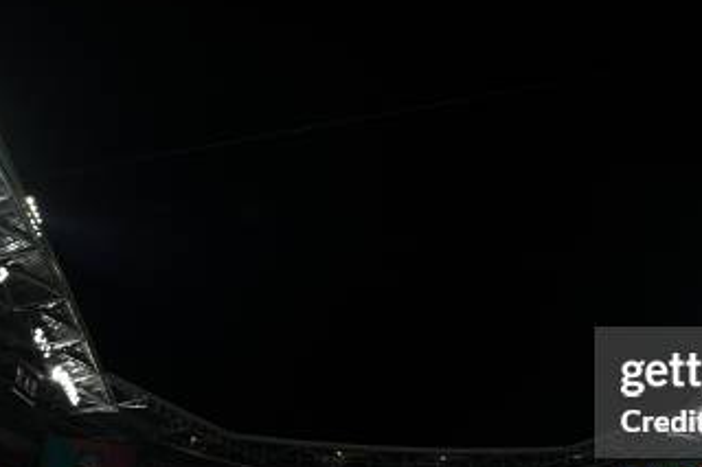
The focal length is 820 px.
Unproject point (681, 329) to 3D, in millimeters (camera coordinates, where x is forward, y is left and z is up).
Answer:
(44480, -18788, -5512)

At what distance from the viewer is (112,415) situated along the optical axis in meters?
61.4

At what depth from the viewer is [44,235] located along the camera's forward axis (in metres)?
32.3

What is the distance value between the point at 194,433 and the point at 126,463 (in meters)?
6.07

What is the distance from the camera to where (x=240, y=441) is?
7354 cm

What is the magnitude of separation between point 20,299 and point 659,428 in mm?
47131

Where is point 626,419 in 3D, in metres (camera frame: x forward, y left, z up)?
(52.79, -18.45, -12.52)

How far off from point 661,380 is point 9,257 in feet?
102

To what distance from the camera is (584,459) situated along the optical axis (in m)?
77.1

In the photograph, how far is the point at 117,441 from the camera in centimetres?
6937

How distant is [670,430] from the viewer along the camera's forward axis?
59.5 m

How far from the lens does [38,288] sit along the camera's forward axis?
124 feet

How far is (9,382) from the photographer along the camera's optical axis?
52.9 metres

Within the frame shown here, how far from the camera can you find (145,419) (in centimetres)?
6349

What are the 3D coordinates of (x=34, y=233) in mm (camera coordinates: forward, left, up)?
(31270, 11058, -22)
